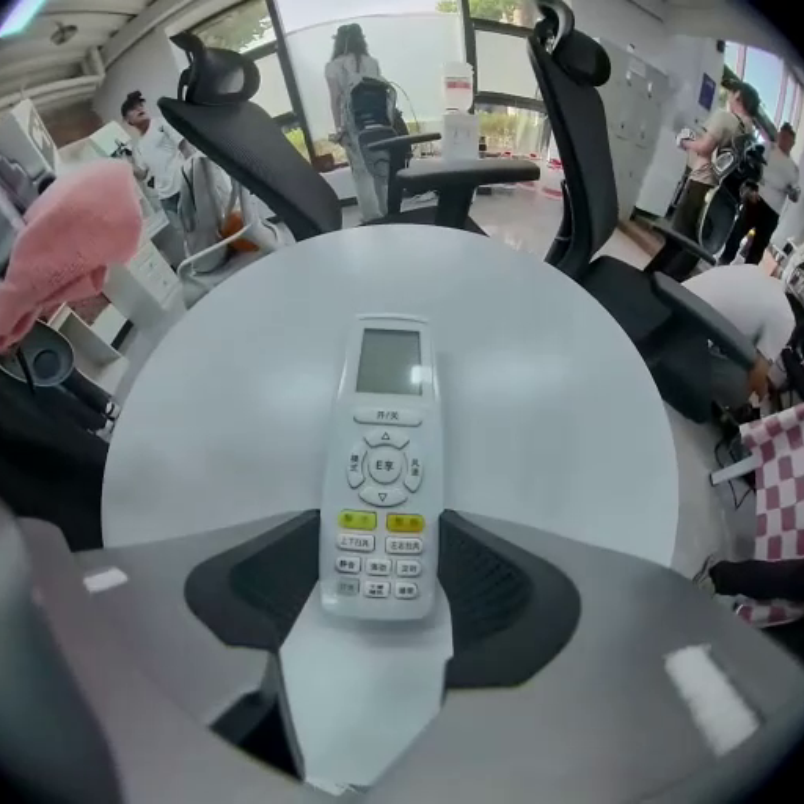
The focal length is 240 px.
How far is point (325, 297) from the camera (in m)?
0.21
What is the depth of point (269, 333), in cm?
19.8
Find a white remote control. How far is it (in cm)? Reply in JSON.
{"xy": [382, 487], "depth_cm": 9.4}
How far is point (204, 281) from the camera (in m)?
0.72
